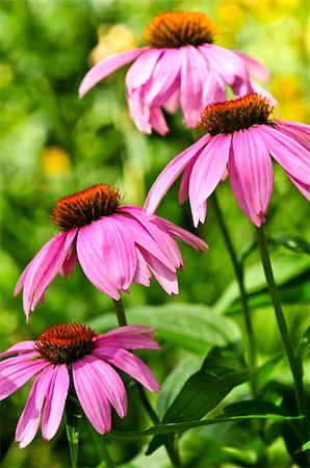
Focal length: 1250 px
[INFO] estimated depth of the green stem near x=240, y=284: 648 millimeters.
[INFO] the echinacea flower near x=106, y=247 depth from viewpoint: 508 millimeters.
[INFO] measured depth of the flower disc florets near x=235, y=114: 518 millimeters.
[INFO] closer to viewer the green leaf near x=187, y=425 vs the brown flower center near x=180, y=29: The green leaf.
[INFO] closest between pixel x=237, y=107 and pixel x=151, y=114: Pixel x=237, y=107.
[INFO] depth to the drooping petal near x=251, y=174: 492 millimeters.
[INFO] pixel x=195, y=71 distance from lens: 618 millimeters.
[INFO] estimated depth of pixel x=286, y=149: 499 millimeters.
